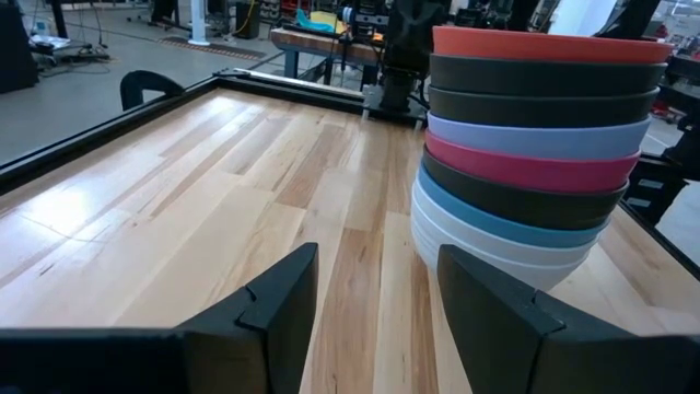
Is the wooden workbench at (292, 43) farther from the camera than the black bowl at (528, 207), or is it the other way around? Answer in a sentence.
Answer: That would be the wooden workbench.
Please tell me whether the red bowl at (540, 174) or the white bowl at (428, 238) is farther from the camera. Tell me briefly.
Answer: The white bowl, by depth.
